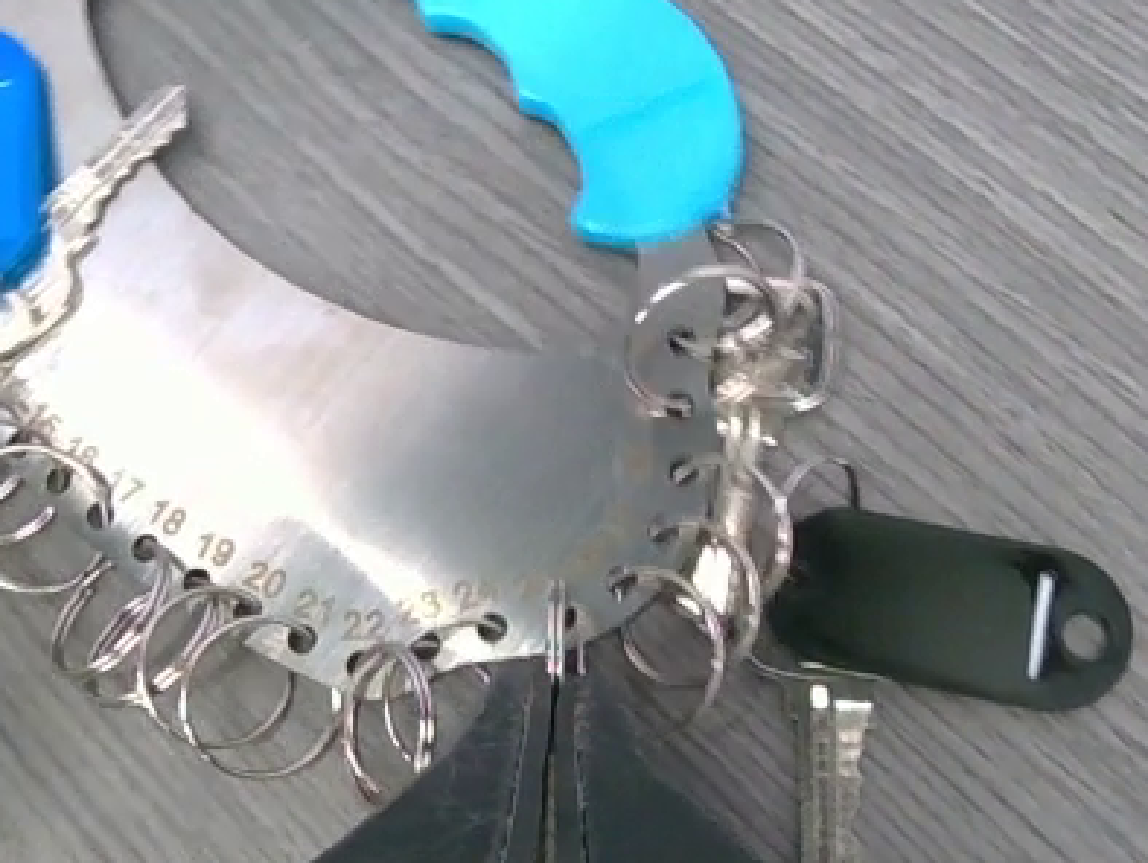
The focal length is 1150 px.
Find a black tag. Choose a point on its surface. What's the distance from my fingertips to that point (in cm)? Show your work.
Where the fingertips would meet: pixel (548, 705), depth ~ 14.9 cm
Black tag: pixel (898, 599), depth ~ 15.1 cm
Ahead = object depth - fingertip depth = 15.1 - 14.9 = 0.2 cm
Right of the fingertips ~ 4.6 cm
Down from the fingertips ~ -1.4 cm
Straight-line distance = sqrt(ahead**2 + right**2 + down**2) = sqrt(0.2**2 + 4.6**2 + (-1.4)**2) = 4.8 cm
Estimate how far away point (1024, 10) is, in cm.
17.3
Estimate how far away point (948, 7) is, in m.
0.175
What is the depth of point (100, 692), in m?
0.168
